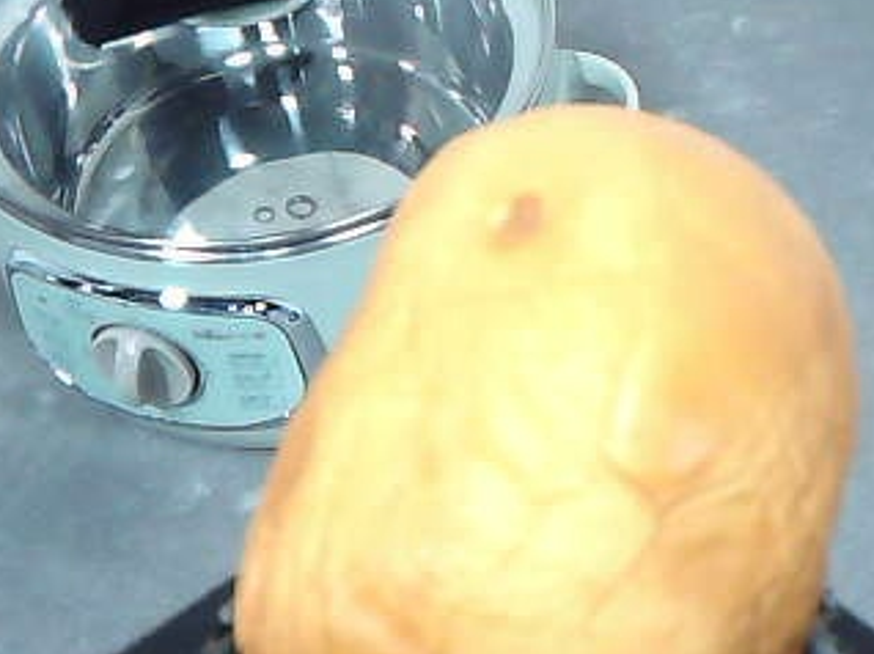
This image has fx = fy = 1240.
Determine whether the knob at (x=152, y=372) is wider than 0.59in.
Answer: Yes
